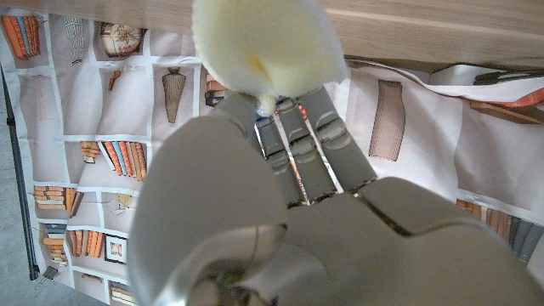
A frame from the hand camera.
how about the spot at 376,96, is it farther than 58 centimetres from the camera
no

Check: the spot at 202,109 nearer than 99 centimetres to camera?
yes

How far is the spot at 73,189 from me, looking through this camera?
62.2 centimetres

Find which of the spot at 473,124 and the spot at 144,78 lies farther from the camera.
the spot at 144,78

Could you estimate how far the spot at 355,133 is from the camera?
38.0 centimetres

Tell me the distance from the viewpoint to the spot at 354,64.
40.3 centimetres

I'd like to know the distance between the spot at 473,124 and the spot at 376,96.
18.1 centimetres

